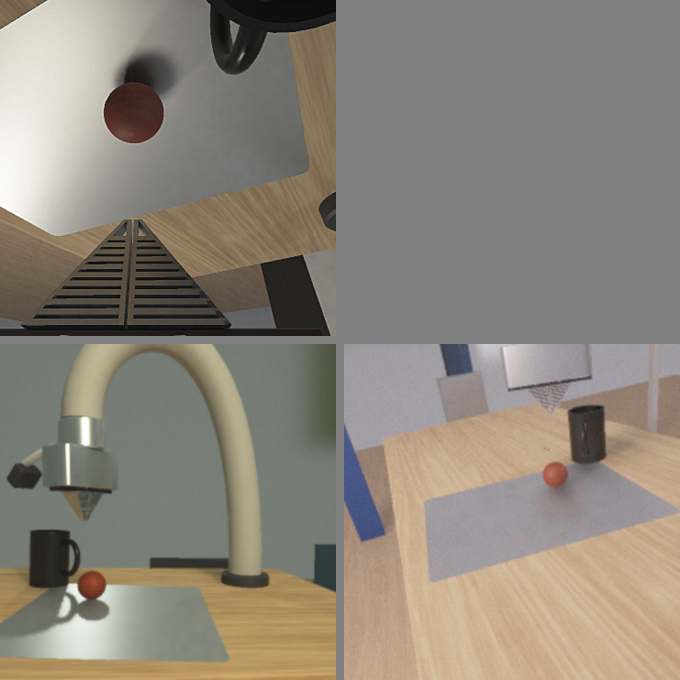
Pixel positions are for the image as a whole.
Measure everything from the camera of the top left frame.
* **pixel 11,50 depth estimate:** 186 millimetres
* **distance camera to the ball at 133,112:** 188 millimetres
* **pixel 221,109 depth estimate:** 239 millimetres
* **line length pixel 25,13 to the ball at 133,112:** 87 millimetres
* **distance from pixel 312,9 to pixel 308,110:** 172 millimetres
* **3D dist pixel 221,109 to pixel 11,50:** 159 millimetres
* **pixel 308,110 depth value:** 246 millimetres
